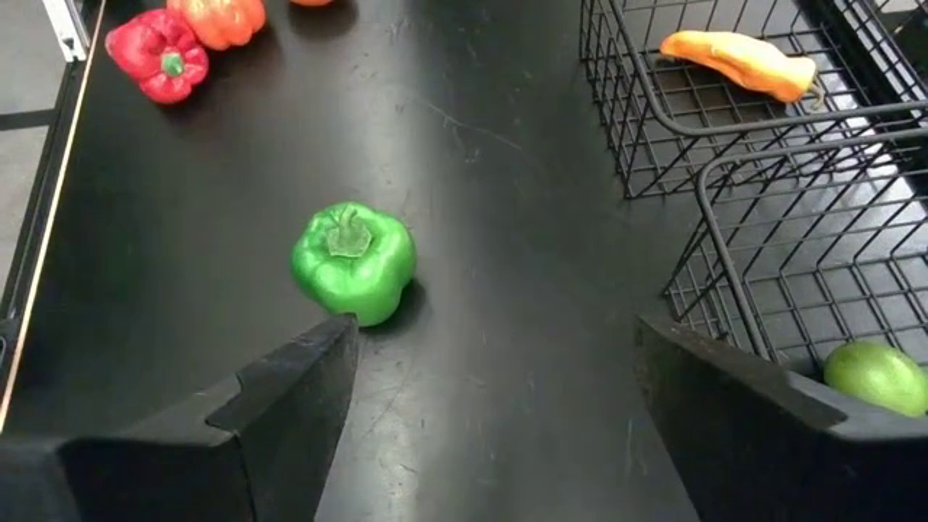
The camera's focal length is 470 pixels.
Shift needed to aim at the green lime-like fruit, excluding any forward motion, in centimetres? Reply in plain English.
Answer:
The move is 23.2 centimeters to the right and 10.3 centimeters down.
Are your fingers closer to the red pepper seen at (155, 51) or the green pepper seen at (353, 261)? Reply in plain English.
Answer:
The green pepper is the nearer one.
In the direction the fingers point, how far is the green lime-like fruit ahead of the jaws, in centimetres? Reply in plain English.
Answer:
14.0 centimeters along the approach axis.
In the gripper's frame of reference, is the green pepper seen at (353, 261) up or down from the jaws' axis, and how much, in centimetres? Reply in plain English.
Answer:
In the gripper's own frame, the vertical correction needed to align with the green pepper seen at (353, 261) is 4.3 centimeters down.
